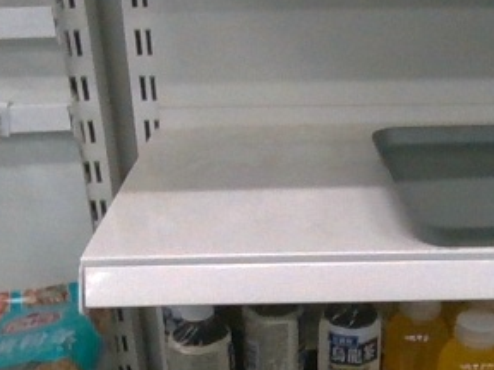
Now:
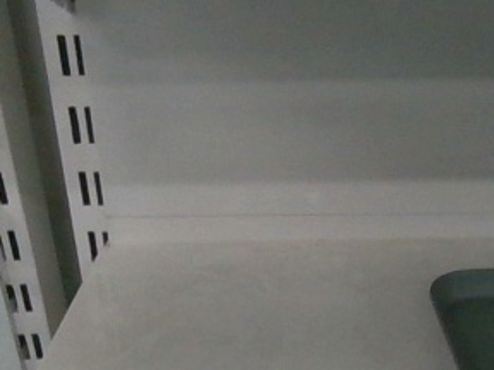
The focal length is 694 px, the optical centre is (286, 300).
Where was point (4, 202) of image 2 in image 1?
[86, 99]
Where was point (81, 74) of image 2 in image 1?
[145, 6]
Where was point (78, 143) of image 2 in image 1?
[140, 55]
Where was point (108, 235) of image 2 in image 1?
[159, 122]
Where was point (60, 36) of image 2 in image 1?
out of view
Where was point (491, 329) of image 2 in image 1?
[411, 159]
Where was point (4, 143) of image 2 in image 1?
[89, 56]
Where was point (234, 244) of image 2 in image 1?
[245, 127]
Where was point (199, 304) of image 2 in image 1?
[224, 153]
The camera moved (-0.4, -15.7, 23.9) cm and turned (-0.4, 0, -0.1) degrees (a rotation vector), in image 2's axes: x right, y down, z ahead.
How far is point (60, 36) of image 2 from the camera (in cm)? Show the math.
Same point in image 1: out of view, so can't triangulate
Estimated depth: about 47.0 cm
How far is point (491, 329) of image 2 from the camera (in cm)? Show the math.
Same point in image 1: (411, 159)
Lens distortion: small
Corrected for the turn = (411, 159) rotated by (0.4, 0, 0.1) degrees = (411, 154)
Parallax in y = 154 - 329 = -175 px
Pixels from centre = 154 - 300 = -146 px
Depth = (focal length * move down - pixels from centre * move ahead) / parallax = (694 * (-15.7) - (-146) * 23.9) / (-175) = (-10895.8 - (-3489.4)) / (-175) = -7406.4 / (-175) = 42.3 cm
